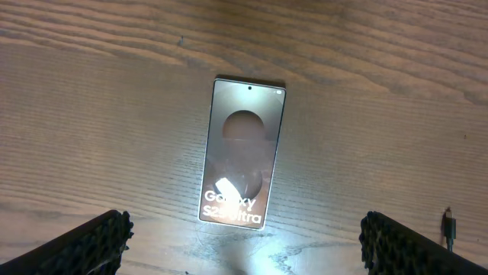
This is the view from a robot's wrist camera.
Q1. How far ahead, along the approach direction, is the phone at pixel [248, 99] from the gripper fingers? Reply in plain English.
A1. 7.0 in ahead.

Q2. How much lateral travel brings the tool tip in line with the phone at pixel [248, 99]? Reply in plain English.
A2. About 0.1 in to the right.

